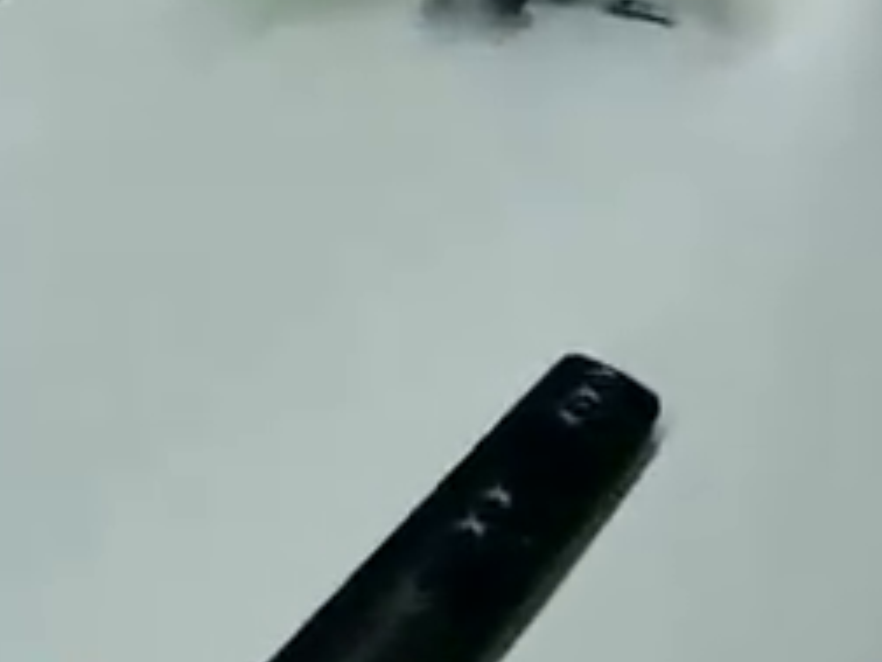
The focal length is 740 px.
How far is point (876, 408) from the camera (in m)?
0.249
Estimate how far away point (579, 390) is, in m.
0.225
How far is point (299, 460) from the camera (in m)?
0.214
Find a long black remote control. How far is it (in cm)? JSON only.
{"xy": [397, 649], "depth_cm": 16.3}
